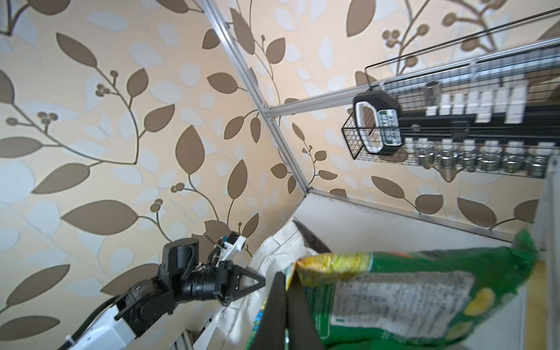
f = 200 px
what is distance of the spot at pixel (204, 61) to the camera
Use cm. 68.3 centimeters.
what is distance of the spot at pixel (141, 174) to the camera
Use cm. 59.8 centimeters.
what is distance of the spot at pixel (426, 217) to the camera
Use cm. 62.4 centimeters.
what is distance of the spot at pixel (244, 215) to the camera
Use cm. 84.2 centimeters.
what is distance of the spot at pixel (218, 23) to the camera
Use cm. 68.5 centimeters.
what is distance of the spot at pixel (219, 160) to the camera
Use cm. 75.1 centimeters.
